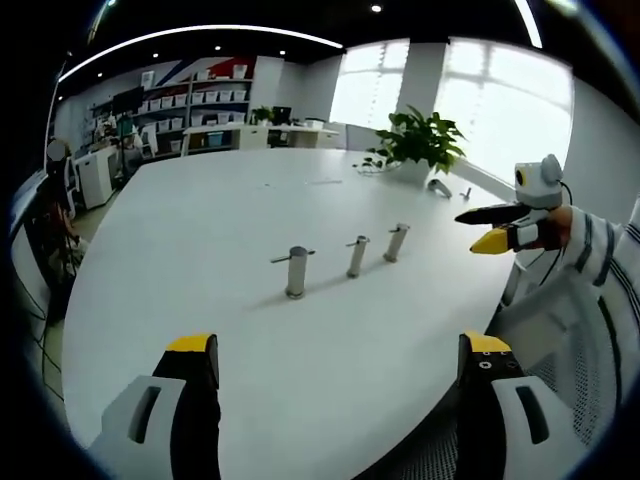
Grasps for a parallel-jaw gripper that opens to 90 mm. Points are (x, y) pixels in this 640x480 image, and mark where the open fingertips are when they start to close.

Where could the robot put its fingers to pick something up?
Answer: [[346, 253], [368, 259]]

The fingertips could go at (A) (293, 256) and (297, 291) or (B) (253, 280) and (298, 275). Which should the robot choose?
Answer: A

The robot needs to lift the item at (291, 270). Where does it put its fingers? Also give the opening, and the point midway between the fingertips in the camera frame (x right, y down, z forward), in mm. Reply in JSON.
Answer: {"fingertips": [[273, 267], [315, 279]], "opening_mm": 52, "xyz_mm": [-47, 32, 240]}

